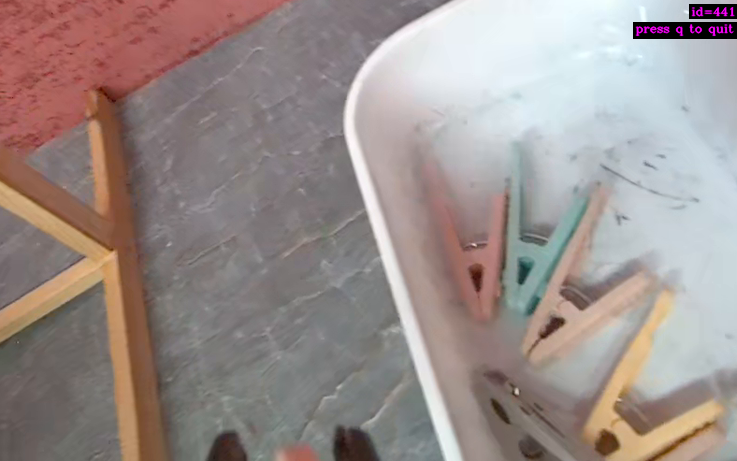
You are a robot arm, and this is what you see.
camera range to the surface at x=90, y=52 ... 42.4 cm.
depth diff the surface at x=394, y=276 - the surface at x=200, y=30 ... -18.4 cm.
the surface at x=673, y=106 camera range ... 31.6 cm.
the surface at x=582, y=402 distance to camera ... 27.6 cm.
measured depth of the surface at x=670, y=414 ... 26.8 cm.
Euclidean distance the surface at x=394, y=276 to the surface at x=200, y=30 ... 27.4 cm.
